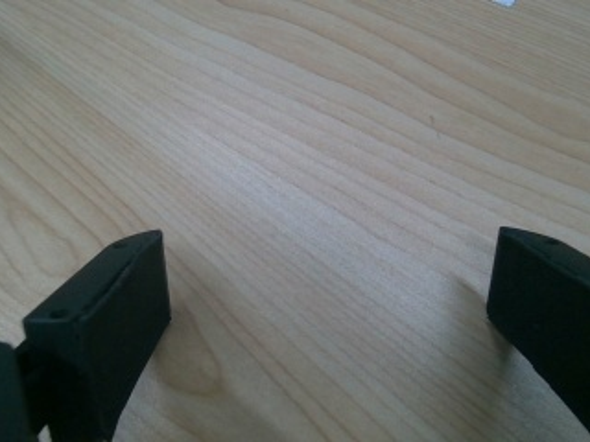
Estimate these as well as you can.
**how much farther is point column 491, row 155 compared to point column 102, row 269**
Roughly 5.6 centimeters

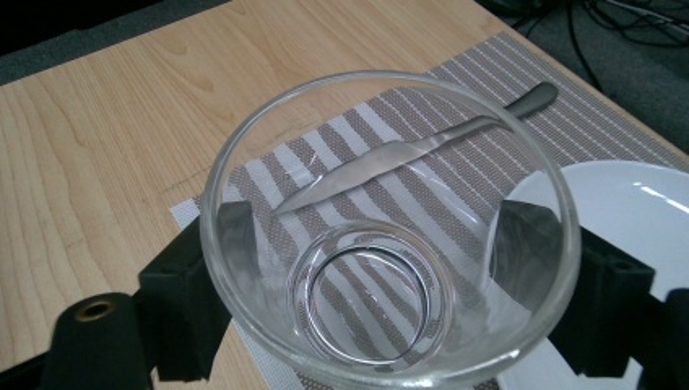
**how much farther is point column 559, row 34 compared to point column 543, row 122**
Roughly 101.3 centimeters

